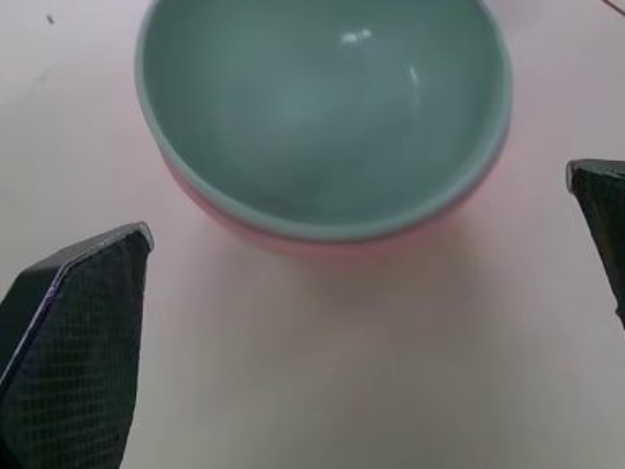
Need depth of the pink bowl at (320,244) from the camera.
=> Around 18.4 cm.
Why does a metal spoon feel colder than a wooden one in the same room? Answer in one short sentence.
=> Metal conducts heat away from your hand faster than wood does.
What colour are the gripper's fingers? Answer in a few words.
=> Black or dark grey
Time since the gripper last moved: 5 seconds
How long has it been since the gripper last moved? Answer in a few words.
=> 5 seconds
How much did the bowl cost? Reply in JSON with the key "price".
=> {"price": "can't tell from the photo"}
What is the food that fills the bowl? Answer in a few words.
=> None, the bowl is empty.
